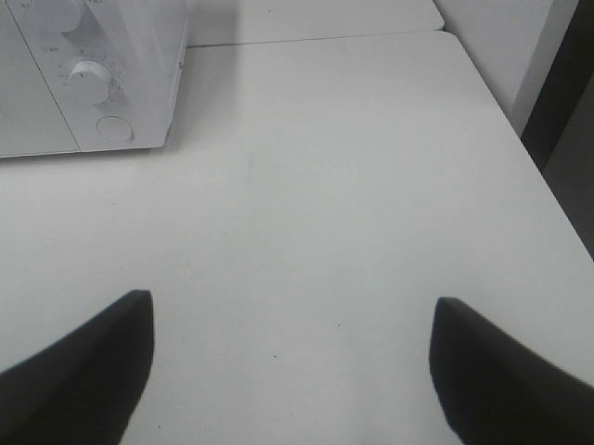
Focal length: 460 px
the microwave @ x=92, y=82 z distance from camera - 43.7 cm
dist the spot at x=503, y=25 to the microwave @ x=92, y=82 - 47.3 cm
closer to viewer the spot at x=410, y=356 vs the spot at x=387, y=222 - The spot at x=410, y=356
the spot at x=399, y=29 range from camera - 69.8 cm
deeper object, the spot at x=342, y=86 vs the spot at x=527, y=19 - The spot at x=342, y=86
straight-line distance the spot at x=410, y=356 to the spot at x=399, y=29 - 51.3 cm
the spot at x=503, y=25 range from camera - 57.0 cm
